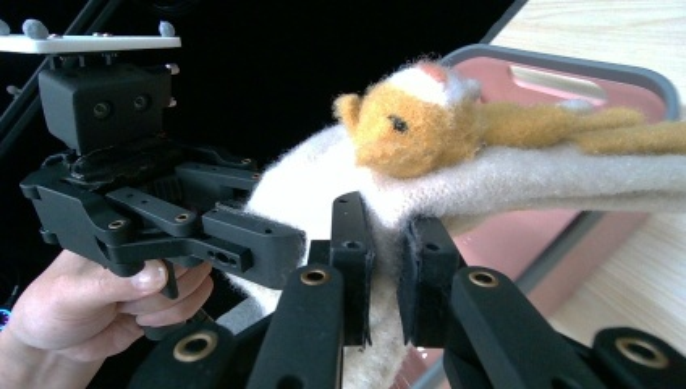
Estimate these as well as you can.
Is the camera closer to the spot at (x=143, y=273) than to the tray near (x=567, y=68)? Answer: yes
